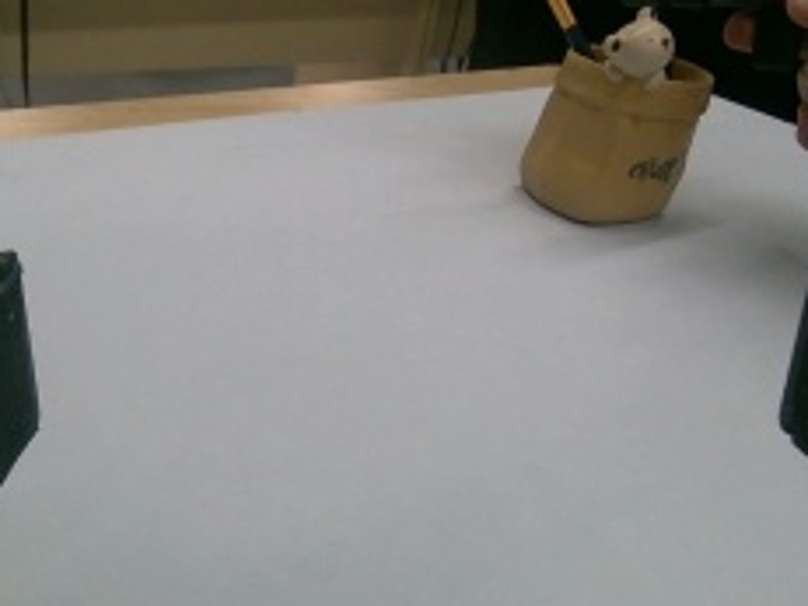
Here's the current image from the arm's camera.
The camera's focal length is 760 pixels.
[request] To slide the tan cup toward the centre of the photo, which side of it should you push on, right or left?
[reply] right
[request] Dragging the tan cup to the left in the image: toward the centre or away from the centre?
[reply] toward the centre
